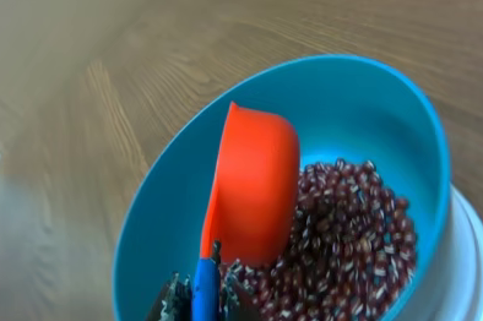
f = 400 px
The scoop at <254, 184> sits 5.3cm from the gripper's fingertips.
